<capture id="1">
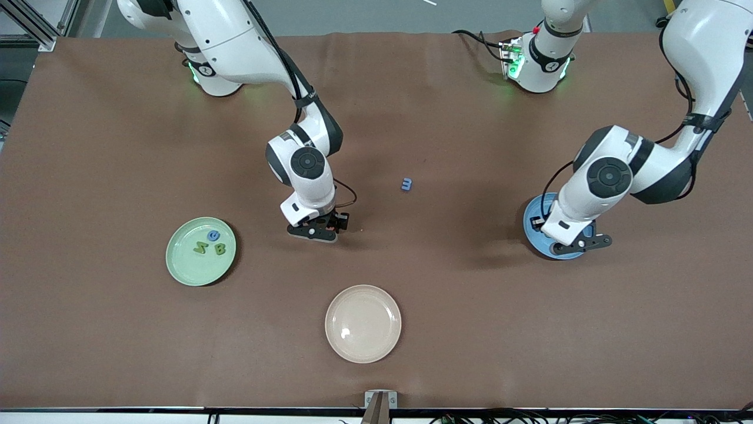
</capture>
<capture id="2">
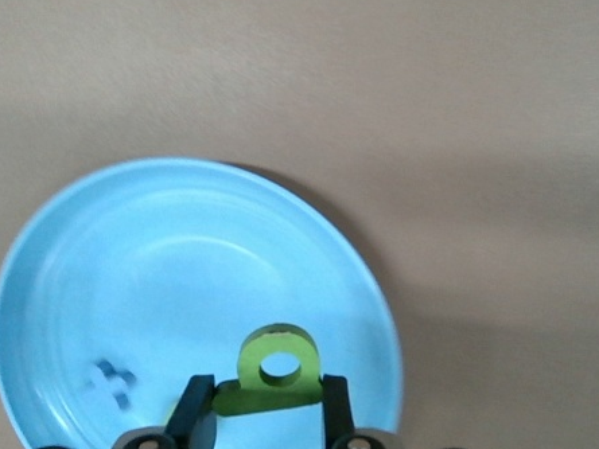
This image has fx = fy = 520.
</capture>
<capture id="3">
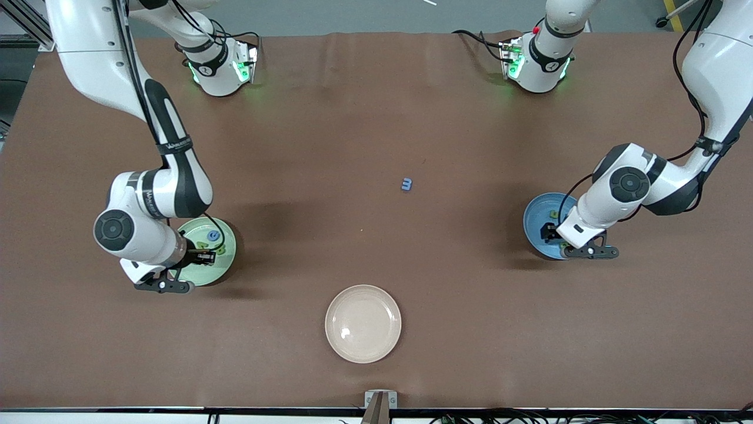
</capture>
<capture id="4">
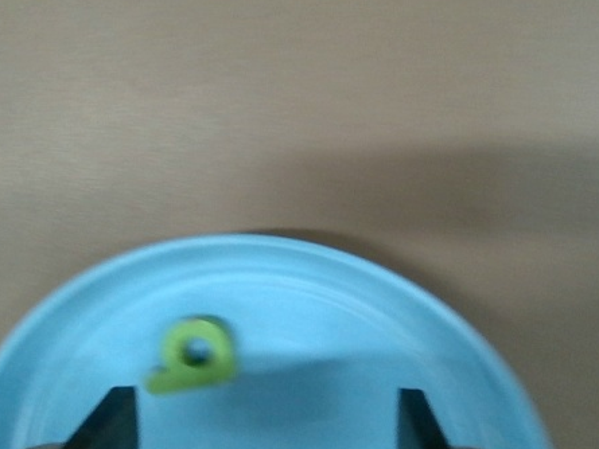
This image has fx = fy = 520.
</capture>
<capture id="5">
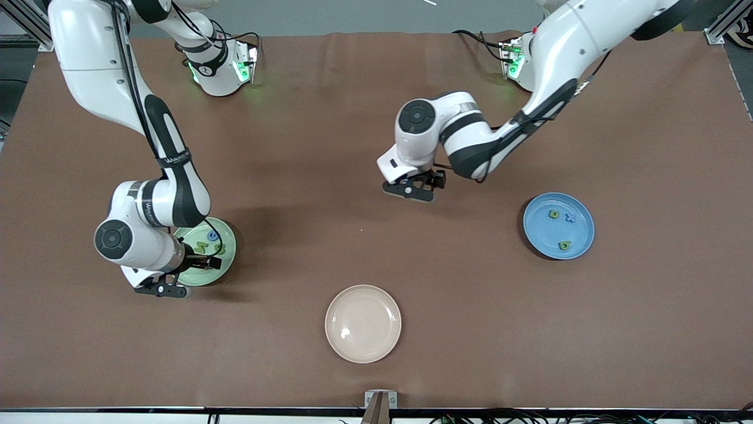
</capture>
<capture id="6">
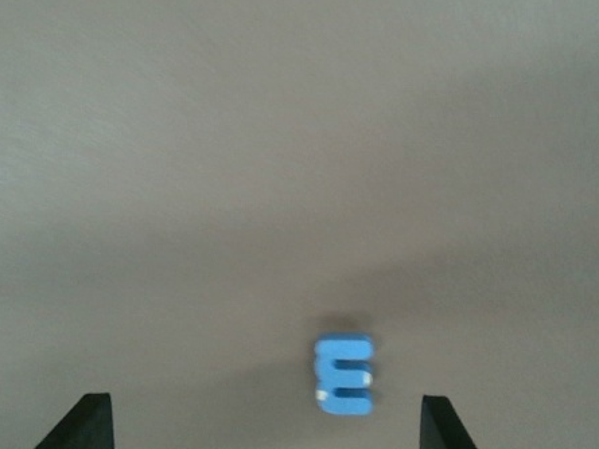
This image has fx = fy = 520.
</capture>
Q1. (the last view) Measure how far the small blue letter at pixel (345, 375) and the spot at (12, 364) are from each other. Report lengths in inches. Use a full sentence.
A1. distance from the small blue letter at pixel (345, 375) to the spot at (12, 364) is roughly 6.3 inches

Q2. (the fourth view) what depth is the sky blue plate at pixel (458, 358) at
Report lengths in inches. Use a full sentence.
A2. The z-distance from the camera to the sky blue plate at pixel (458, 358) is 6.6 inches.

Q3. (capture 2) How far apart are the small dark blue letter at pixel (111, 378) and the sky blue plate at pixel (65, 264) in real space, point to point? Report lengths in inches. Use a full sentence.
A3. The real-world distance between the small dark blue letter at pixel (111, 378) and the sky blue plate at pixel (65, 264) is approximately 2.5 inches.

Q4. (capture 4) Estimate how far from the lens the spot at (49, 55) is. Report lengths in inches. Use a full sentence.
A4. The range from the camera to the spot at (49, 55) is 7.2 inches.

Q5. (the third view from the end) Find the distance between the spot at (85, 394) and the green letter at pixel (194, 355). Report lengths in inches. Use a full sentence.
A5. The spot at (85, 394) and the green letter at pixel (194, 355) sit about 1.7 inches from each other.

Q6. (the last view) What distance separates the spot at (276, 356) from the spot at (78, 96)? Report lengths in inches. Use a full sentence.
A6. From the spot at (276, 356) to the spot at (78, 96) it is 5.6 inches.

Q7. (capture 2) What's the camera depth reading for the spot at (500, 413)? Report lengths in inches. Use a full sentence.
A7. From where the picture was taken, the spot at (500, 413) is about 9.9 inches away.

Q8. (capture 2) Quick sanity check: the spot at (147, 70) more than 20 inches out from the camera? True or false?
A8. False.

